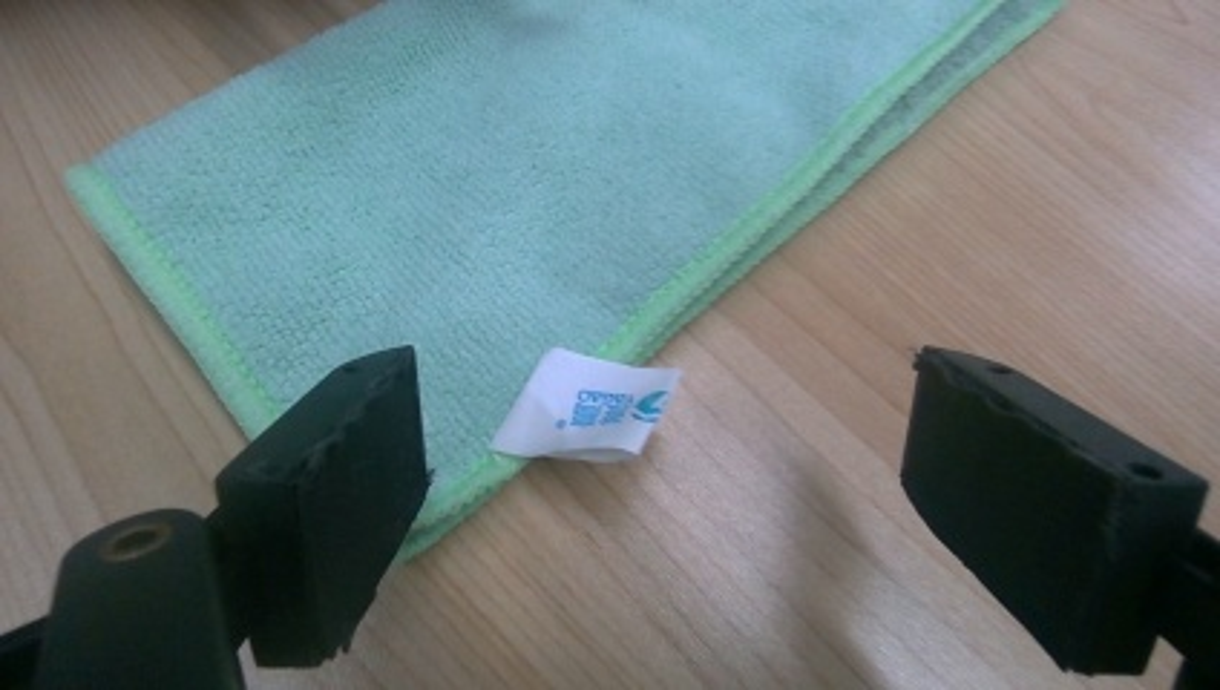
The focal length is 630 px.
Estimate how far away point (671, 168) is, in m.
0.144
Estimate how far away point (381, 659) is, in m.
0.108
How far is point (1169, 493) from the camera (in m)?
0.060
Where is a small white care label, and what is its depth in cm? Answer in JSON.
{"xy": [585, 409], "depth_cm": 11.3}
